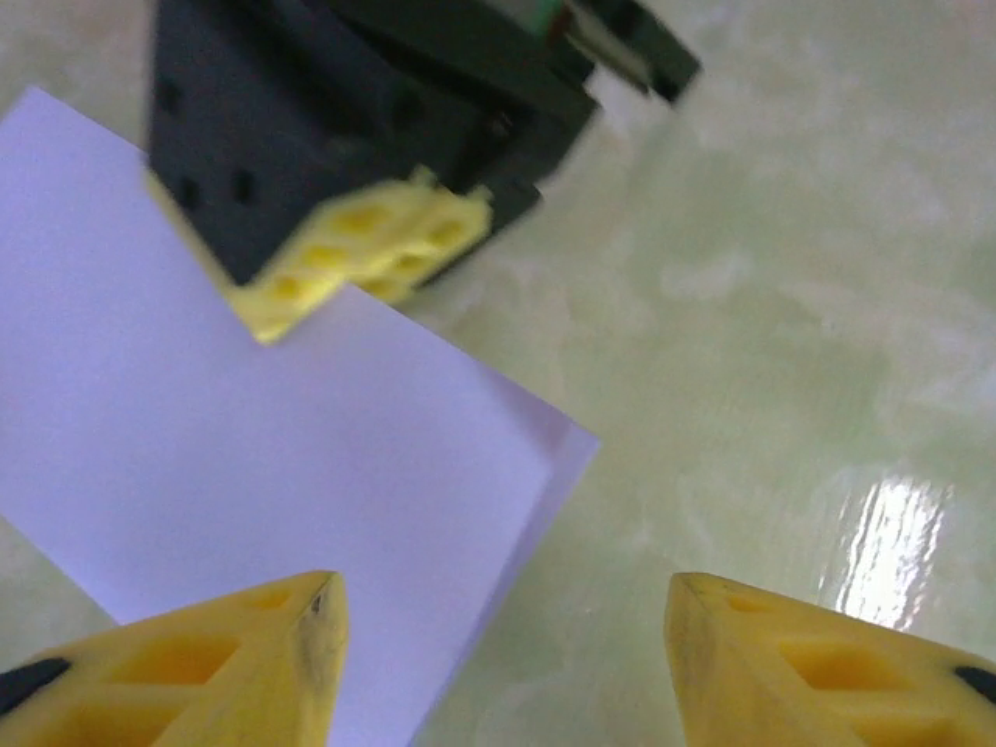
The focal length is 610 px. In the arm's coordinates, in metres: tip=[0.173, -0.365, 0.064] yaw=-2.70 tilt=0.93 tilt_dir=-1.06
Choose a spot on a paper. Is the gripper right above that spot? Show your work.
Paper: pixel (189, 462)
Spot straight below the gripper: (525, 590)
Gap right in the image ≈ -0.080 m
Gap up in the image ≈ 0.028 m
Image right, in the arm's axes = (cos(yaw), sin(yaw)) = (cos(-2.70), sin(-2.70)) = (-0.904, -0.427)
Image up, in the arm's axes = (-sin(yaw), cos(yaw)) = (0.427, -0.904)
Move = gap right × image right + gap up × image up = -0.080 × (-0.904, -0.427) + 0.028 × (0.427, -0.904) = (0.084, 0.009) m
Target = tip + move = (0.173, -0.365) + (0.084, 0.009) = (0.257, -0.356) m
Length of the move = √(0.084² + 0.009²) = 0.084 m
Lined up (within 0.02 m)? 0.084 ≥ 0.02, so no
